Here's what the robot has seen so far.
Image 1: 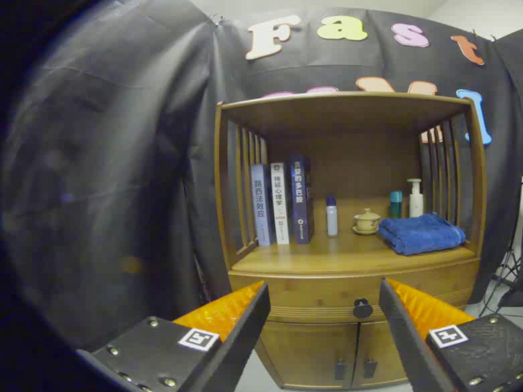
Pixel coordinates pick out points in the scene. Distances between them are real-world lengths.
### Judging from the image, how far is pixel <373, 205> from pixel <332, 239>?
205 millimetres

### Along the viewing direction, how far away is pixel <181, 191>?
918 millimetres

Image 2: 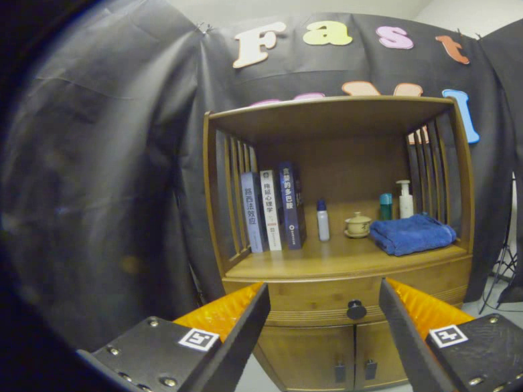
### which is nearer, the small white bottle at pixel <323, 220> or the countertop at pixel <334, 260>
the countertop

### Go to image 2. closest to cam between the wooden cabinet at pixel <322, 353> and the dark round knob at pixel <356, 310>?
the dark round knob

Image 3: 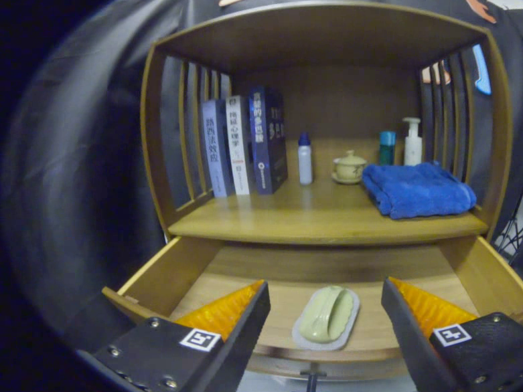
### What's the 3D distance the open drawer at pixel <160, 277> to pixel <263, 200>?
269 millimetres

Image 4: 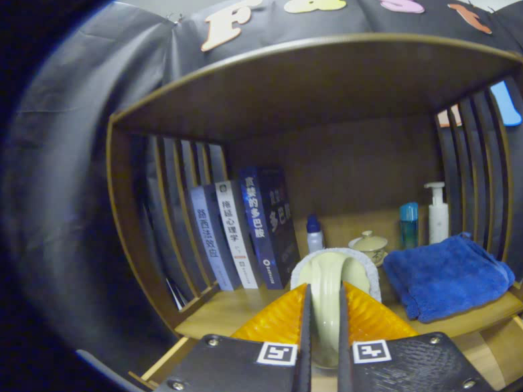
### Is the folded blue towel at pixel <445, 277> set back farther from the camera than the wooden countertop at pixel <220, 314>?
no

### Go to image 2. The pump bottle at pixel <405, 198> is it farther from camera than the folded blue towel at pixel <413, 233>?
yes

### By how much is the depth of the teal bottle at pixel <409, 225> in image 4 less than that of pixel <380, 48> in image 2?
347 millimetres

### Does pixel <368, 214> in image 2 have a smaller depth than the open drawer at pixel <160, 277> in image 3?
no

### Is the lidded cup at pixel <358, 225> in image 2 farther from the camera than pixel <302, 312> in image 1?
yes

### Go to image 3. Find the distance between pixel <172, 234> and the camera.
375 millimetres

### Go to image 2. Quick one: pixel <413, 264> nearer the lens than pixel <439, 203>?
yes

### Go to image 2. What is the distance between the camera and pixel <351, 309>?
357 millimetres

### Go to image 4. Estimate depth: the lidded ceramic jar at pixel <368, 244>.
358 millimetres

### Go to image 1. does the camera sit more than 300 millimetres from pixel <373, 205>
yes

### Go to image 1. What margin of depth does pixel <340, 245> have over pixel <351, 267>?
153 millimetres

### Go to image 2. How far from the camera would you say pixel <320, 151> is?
721 millimetres

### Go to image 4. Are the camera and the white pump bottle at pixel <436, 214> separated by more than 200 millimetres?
yes

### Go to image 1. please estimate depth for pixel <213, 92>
879 millimetres

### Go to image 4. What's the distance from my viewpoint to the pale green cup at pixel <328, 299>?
121 millimetres

